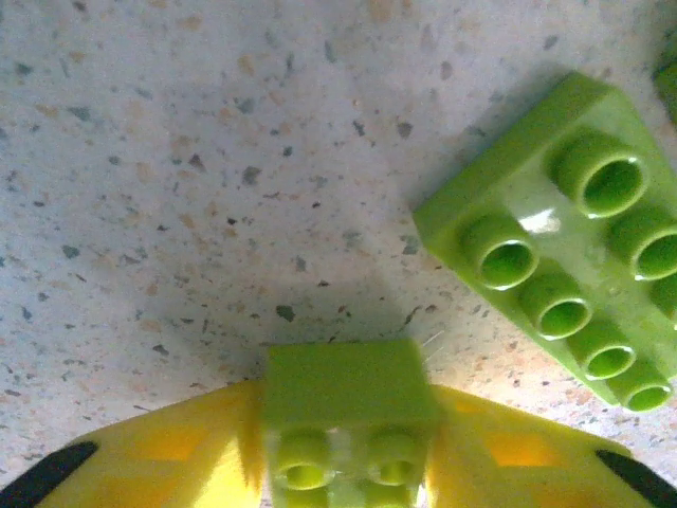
### depth from camera for the larger lime brick at (550, 243)
Roughly is fine.
6 centimeters

### Give me the depth of the small lime green brick at (349, 386). Roughly is fine.
8 centimeters

### Depth reading at the speckled table at (191, 191)? Roughly is fine.
6 centimeters

### Report the depth value at pixel (138, 437). Roughly is fine.
7 centimeters

### Can you estimate how far the small lime green brick at (349, 386) is from the speckled table at (191, 191)? Roughly is fine.
4 centimeters

